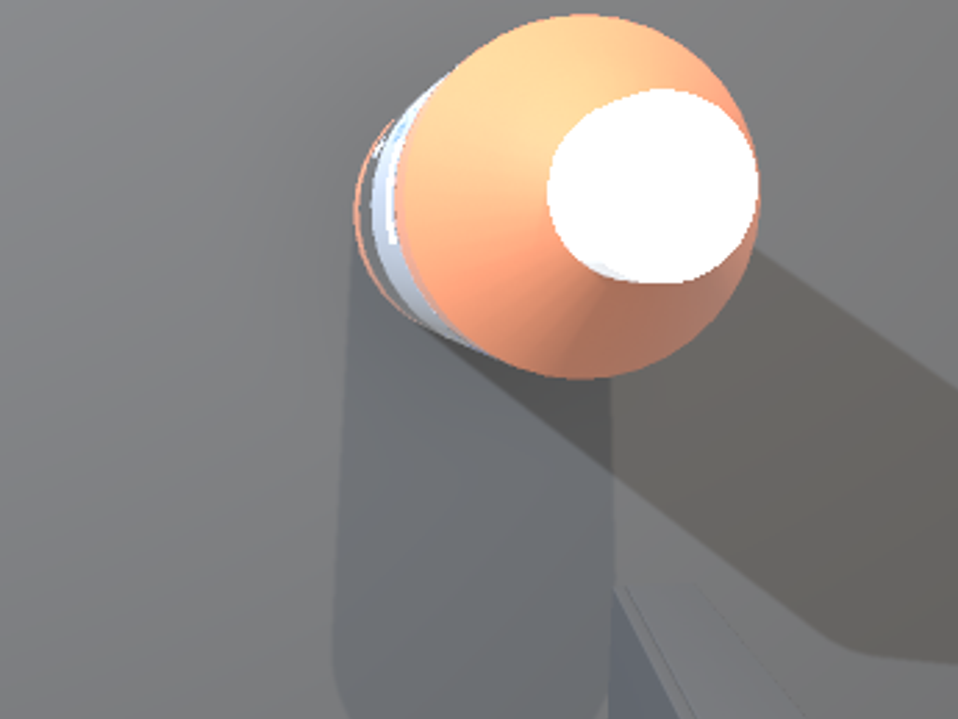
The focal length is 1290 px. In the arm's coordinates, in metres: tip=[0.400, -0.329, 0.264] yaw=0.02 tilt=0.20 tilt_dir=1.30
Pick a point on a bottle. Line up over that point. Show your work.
Bottle: pixel (542, 198)
Going straight down, the gripper lands at: (240, 404)
Offset right in the image ≈ 0.052 m
Offset up in the image ≈ 0.049 m
Image right, in the arm's axes = (cos(yaw), sin(yaw)) = (cos(0.02), sin(0.02)) = (1.000, 0.020)
Image up, in the arm's axes = (-sin(yaw), cos(yaw)) = (-0.020, 1.000)
Move = offset right × image right + offset up × image up = 0.052 × (1.000, 0.020) + 0.049 × (-0.020, 1.000) = (0.051, 0.050) m
Target = tip + move = (0.400, -0.329) + (0.051, 0.050) = (0.451, -0.279) m
Distance to move = √(0.051² + 0.050²) = 0.071 m
Lined up already (within 0.02 m)? 0.071 ≥ 0.02, so no
